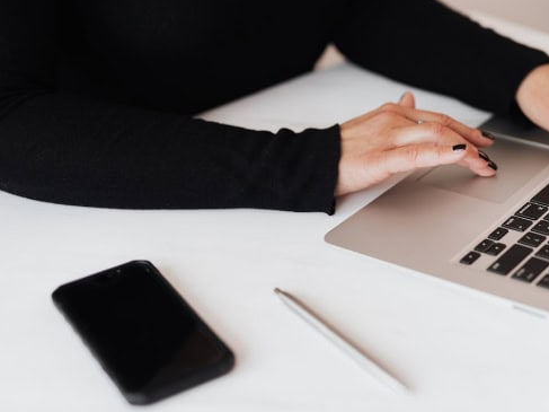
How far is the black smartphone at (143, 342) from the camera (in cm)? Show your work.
Opposite edges: (100, 270), (189, 389)
Actual size across the view ≈ 10.8 cm
Size in pixels = √((189 - 100)² + (389 - 270)²) = 149 px
Focal length ≈ 930 px
Depth = focal length × actual size / size in pixels = 930 × 10.8 / 149 = 67.4 cm
